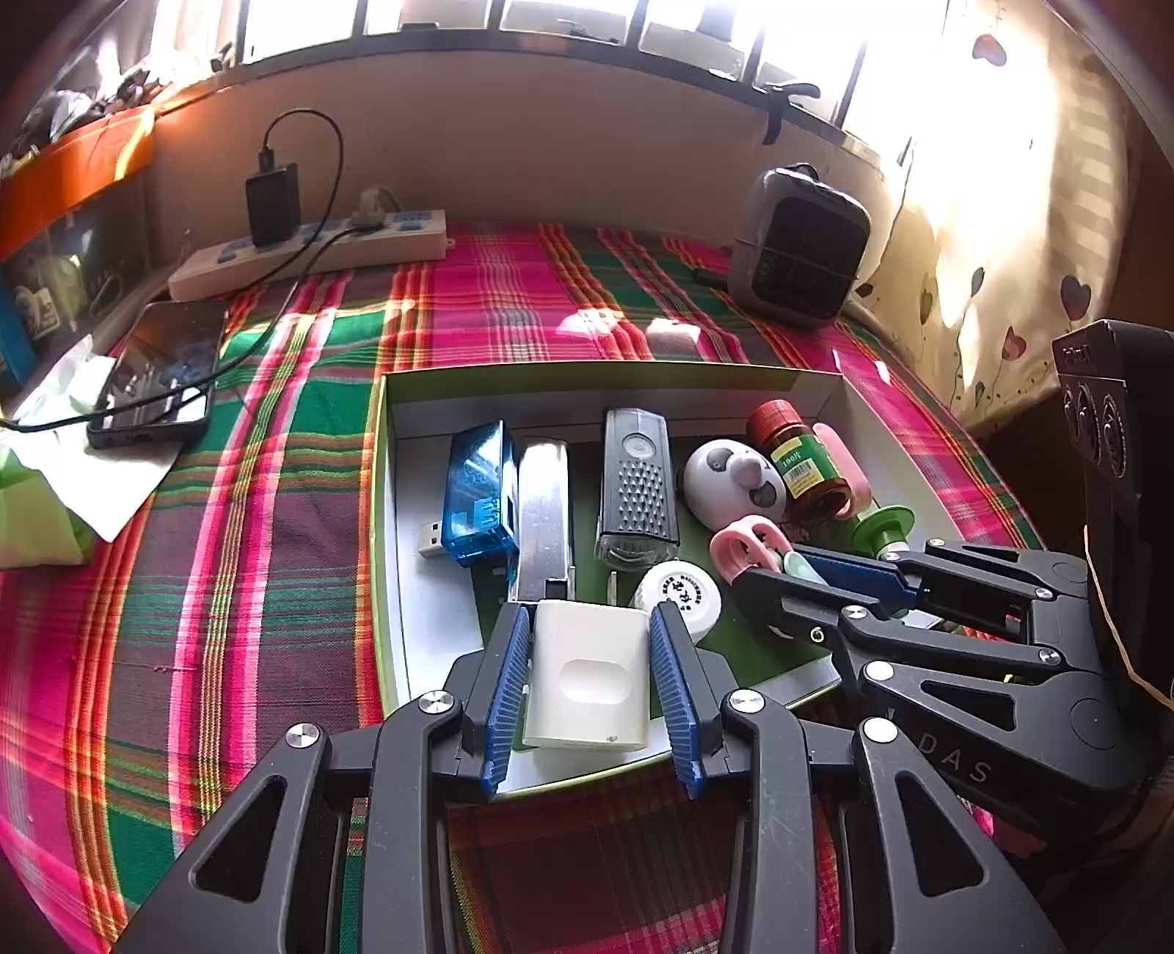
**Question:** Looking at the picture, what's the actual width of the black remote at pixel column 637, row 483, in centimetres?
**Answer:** My estimate is 2.7 centimetres.

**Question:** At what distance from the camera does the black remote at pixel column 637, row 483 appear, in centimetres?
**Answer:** I'd say 15.8 centimetres.

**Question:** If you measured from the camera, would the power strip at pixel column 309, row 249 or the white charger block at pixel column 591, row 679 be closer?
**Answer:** The white charger block is closer.

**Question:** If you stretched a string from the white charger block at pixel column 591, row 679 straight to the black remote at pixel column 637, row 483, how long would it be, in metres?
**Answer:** Just about 0.074 metres.

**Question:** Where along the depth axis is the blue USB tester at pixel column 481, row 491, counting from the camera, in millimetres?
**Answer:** About 147 millimetres from the camera.

